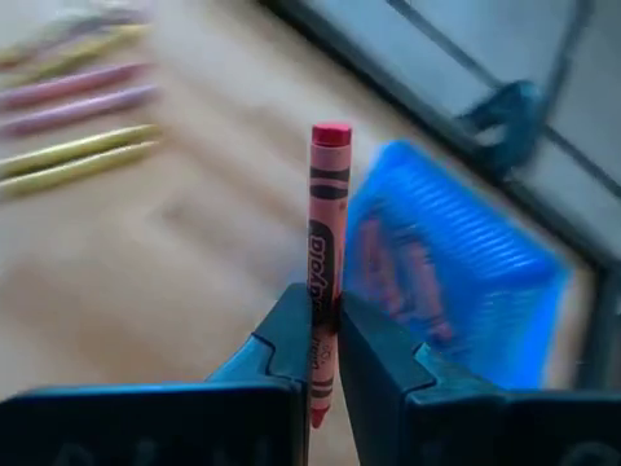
Input: Where along the depth axis is the blue basket at 454,273, counting from the camera?
Output: About 32.0 centimeters
Input: Range to the point at 475,78?
Output: About 167.2 centimeters
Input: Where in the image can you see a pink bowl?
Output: No pink bowl in view
Input: Where in the image can you see a red crayon?
Output: 325,209
